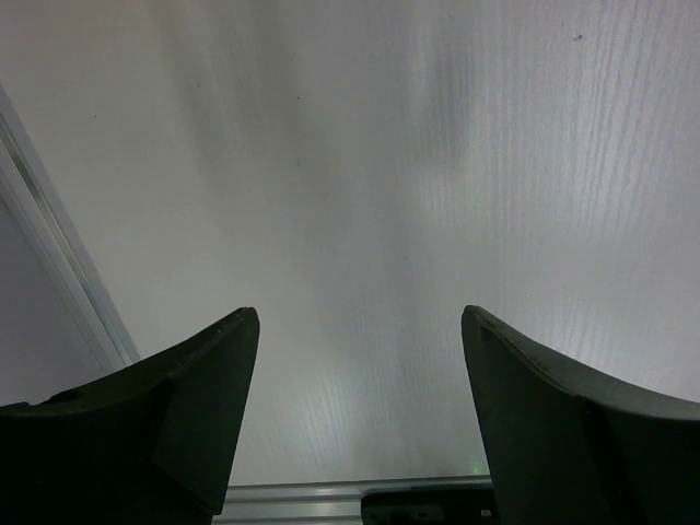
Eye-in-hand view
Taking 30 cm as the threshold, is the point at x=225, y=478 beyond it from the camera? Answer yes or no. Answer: no
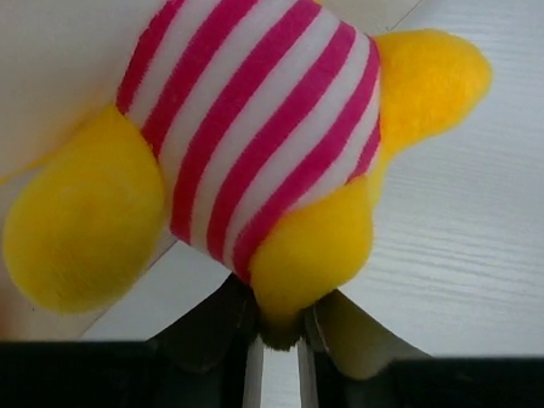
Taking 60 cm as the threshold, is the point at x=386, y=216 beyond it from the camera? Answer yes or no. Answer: no
